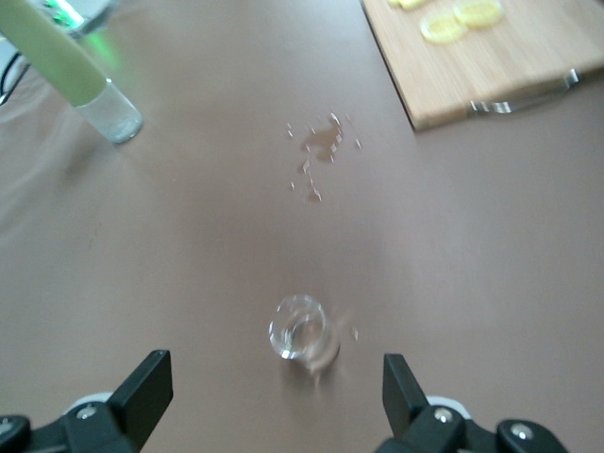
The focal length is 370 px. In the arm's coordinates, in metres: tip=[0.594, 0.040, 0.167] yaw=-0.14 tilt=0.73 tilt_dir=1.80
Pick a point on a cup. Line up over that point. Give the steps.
Cup: pixel (303, 337)
Going straight down, the gripper lands at: (355, 401)
Offset right in the picture ~ -0.042 m
Offset up in the picture ~ 0.057 m
Picture right, in the arm's axes = (cos(yaw), sin(yaw)) = (cos(-0.14), sin(-0.14)) = (0.990, -0.140)
Picture up, in the arm's axes = (-sin(yaw), cos(yaw)) = (0.140, 0.990)
Move = offset right * picture right + offset up * picture up = -0.042 * (0.990, -0.140) + 0.057 * (0.140, 0.990) = (-0.034, 0.062) m
New position = tip + move = (0.594, 0.040) + (-0.034, 0.062) = (0.560, 0.102) m
Distance to move = sqrt((-0.034)**2 + 0.062**2) = 0.071 m
Lined up before moving (within 0.02 m)? 0.071 >= 0.02, so no
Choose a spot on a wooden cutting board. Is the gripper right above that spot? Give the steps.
Wooden cutting board: pixel (521, 57)
Going straight down, the gripper lands at: (355, 401)
Offset right in the picture ~ 0.229 m
Offset up in the picture ~ 0.346 m
Picture right, in the arm's axes = (cos(yaw), sin(yaw)) = (cos(-0.14), sin(-0.14)) = (0.990, -0.140)
Picture up, in the arm's axes = (-sin(yaw), cos(yaw)) = (0.140, 0.990)
Move = offset right * picture right + offset up * picture up = 0.229 * (0.990, -0.140) + 0.346 * (0.140, 0.990) = (0.275, 0.310) m
New position = tip + move = (0.594, 0.040) + (0.275, 0.310) = (0.869, 0.350) m
Distance to move = sqrt(0.275**2 + 0.310**2) = 0.414 m
Lined up (within 0.02 m)? 0.414 >= 0.02, so no
